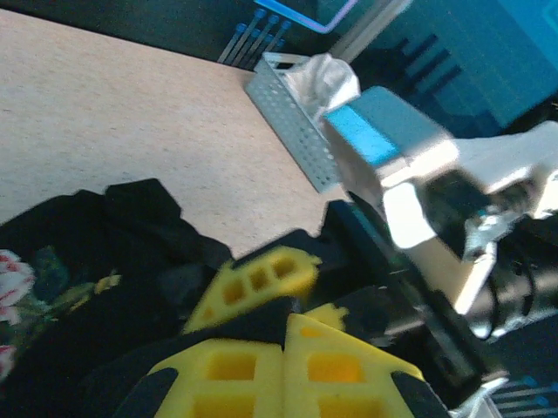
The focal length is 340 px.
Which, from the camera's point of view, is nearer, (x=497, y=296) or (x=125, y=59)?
(x=497, y=296)

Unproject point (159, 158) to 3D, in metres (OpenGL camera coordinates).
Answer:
(-0.164, 0.068, -0.463)

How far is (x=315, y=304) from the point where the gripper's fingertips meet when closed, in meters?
0.061

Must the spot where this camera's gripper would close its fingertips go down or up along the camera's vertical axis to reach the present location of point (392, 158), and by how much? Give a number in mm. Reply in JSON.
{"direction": "up", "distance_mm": 48}

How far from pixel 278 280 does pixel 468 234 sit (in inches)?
2.88

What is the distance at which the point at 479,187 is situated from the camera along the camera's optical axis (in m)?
0.091

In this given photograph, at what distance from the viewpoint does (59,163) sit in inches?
14.66

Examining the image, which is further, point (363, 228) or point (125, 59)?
point (125, 59)

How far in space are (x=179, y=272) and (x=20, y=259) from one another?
12.3 centimetres

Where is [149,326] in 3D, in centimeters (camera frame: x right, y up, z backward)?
(-10.3, -9.4, -26.9)

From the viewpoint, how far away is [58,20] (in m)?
0.471

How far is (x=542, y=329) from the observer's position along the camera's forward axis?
2.013ft

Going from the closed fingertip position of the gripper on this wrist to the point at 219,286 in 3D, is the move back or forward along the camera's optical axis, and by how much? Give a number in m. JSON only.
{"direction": "forward", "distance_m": 0.053}

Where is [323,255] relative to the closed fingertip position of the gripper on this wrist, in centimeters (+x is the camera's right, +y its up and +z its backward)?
(1.8, 1.4, -5.4)

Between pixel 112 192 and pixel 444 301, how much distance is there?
0.327m

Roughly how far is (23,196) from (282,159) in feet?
1.377

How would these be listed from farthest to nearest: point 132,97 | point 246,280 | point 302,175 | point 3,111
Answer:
1. point 302,175
2. point 132,97
3. point 3,111
4. point 246,280

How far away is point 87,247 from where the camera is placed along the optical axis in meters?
0.298

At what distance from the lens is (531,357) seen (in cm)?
62.9

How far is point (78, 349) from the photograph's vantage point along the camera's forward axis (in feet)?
0.785

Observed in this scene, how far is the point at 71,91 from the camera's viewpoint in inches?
16.89

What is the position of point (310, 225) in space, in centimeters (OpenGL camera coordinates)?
(5.6, -3.1, -60.1)

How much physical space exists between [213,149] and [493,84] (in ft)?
1.741

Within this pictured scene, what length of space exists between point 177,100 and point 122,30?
0.135 meters

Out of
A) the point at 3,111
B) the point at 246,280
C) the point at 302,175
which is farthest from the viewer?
the point at 302,175

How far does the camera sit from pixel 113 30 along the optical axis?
0.521m

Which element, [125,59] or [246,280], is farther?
[125,59]
